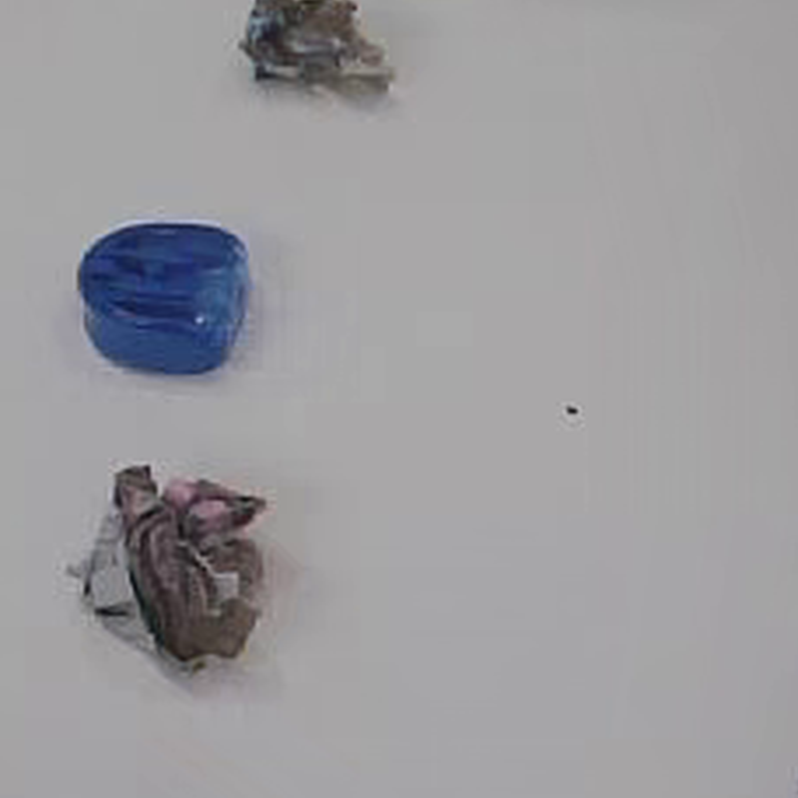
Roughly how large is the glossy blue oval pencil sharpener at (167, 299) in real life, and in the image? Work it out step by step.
True size ≈ 3.9 cm
Opposite edges: (85, 299), (246, 299)
Size in the image = 246 - 85 = 161 px
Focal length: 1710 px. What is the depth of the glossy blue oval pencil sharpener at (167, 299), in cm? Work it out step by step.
Depth = focal length × true size / size in the image = 1710 × 3.9 / 161 = 41.4 cm
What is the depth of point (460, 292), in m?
0.44
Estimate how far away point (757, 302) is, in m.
0.44
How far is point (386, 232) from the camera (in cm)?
45.1
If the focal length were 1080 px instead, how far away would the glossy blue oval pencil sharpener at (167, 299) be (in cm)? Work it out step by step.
Depth = focal length × true size / size in the image = 1080 × 3.9 / 161 = 26.2 cm
